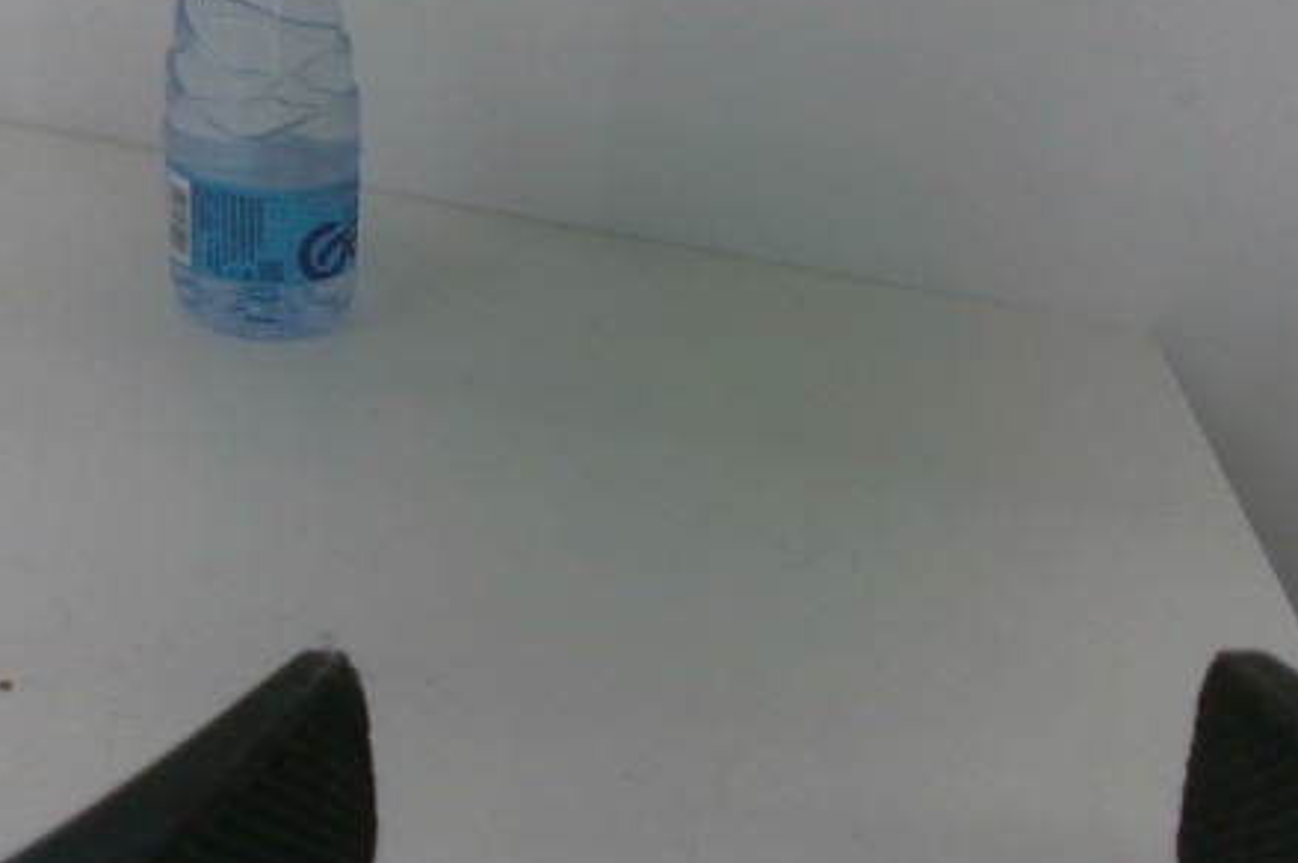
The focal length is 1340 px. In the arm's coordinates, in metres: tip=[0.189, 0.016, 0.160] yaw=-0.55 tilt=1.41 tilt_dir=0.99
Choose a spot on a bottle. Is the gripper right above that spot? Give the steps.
Bottle: at (258, 69)
Where the gripper would land: below the image
Offset right in the image: about -0.149 m
Offset up in the image: about 0.360 m
Image right, in the arm's axes = (cos(yaw), sin(yaw)) = (cos(-0.55), sin(-0.55)) = (0.853, -0.523)
Image up, in the arm's axes = (-sin(yaw), cos(yaw)) = (0.523, 0.853)
Move = offset right * image right + offset up * image up = -0.149 * (0.853, -0.523) + 0.360 * (0.523, 0.853) = (0.061, 0.385) m
Target = tip + move = (0.189, 0.016) + (0.061, 0.385) = (0.250, 0.401) m
Length of the move = sqrt(0.061^2 + 0.385^2) = 0.390 m
Lined up (within 0.02 m)? 0.390 >= 0.02, so no
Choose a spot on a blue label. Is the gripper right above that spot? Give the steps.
Blue label: at (252, 234)
Where the gripper would land: below the image
Offset right in the image: about -0.149 m
Offset up in the image: about 0.357 m
Image right, in the arm's axes = (cos(yaw), sin(yaw)) = (cos(-0.55), sin(-0.55)) = (0.853, -0.523)
Image up, in the arm's axes = (-sin(yaw), cos(yaw)) = (0.523, 0.853)
Move = offset right * image right + offset up * image up = -0.149 * (0.853, -0.523) + 0.357 * (0.523, 0.853) = (0.060, 0.382) m
Target = tip + move = (0.189, 0.016) + (0.060, 0.382) = (0.249, 0.398) m
Length of the move = sqrt(0.060^2 + 0.382^2) = 0.387 m
Lined up (within 0.02 m)? 0.387 >= 0.02, so no
